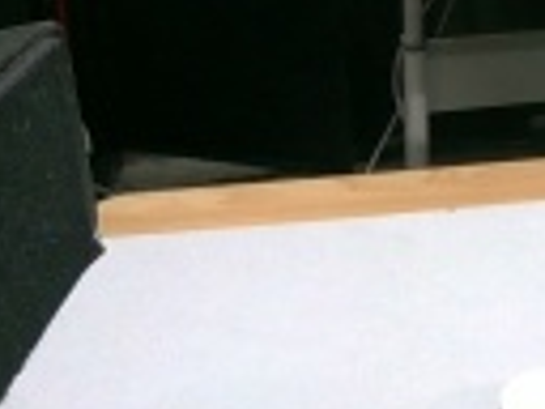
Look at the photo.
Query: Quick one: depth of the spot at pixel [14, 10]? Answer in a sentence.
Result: Its depth is about 1.48 metres.
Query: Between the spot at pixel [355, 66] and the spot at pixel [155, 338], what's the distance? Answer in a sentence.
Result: My estimate is 1.74 metres.
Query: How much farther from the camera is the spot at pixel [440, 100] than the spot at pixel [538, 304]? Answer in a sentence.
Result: The spot at pixel [440, 100] is 1.61 metres farther back.
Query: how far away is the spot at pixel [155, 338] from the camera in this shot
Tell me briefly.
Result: 0.41 metres from the camera.
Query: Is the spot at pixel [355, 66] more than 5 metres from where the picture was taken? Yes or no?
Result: no
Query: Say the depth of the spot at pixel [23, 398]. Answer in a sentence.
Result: The spot at pixel [23, 398] sits about 0.38 metres away.
